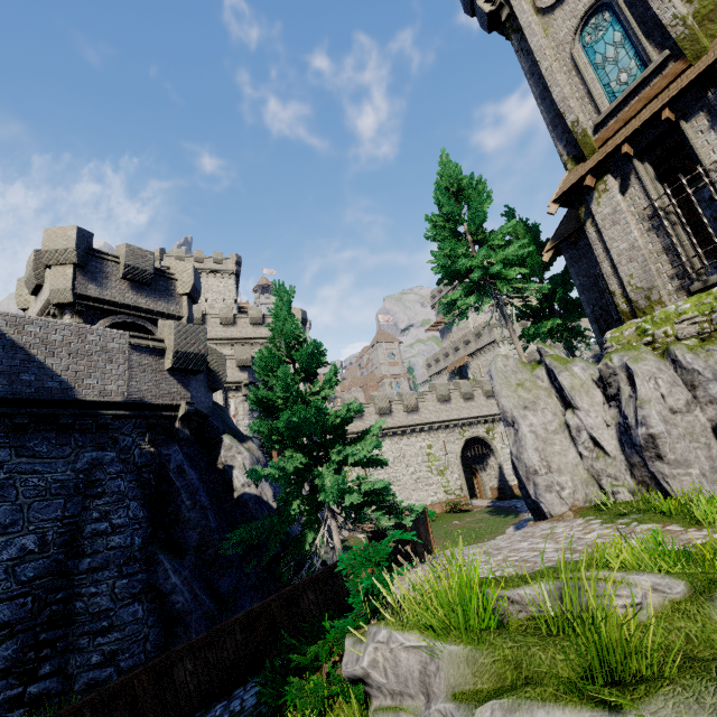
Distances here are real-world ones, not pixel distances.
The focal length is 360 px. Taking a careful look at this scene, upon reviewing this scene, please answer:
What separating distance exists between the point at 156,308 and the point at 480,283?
16.5 m

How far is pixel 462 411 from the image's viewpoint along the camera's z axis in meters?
37.2

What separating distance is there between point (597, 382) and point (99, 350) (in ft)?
54.2

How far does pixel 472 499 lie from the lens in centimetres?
3956

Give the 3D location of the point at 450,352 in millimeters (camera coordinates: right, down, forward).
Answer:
(16492, -1099, 63969)

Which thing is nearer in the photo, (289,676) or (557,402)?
(289,676)

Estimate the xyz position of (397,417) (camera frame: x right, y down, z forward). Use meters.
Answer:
(3.71, 5.64, 34.38)

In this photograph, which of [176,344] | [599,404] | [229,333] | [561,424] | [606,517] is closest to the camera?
[606,517]

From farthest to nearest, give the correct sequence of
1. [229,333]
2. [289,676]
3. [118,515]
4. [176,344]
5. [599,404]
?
[229,333] → [176,344] → [599,404] → [118,515] → [289,676]

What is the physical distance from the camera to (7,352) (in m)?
10.1

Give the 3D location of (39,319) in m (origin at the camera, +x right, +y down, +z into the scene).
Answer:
(-9.68, -1.17, 10.89)

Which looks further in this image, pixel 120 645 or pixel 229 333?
pixel 229 333

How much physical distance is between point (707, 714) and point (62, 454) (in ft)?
45.6

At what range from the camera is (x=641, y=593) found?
3.49 meters

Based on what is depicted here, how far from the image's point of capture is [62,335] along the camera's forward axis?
11.2 metres

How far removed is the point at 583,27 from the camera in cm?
1357

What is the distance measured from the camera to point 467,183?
1956 cm

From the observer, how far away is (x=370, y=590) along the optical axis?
5.37 metres

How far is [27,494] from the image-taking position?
9852 mm

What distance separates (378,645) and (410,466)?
99.7ft

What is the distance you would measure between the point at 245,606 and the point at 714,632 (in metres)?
11.9

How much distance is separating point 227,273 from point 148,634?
50.2 meters

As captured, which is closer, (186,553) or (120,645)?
(120,645)
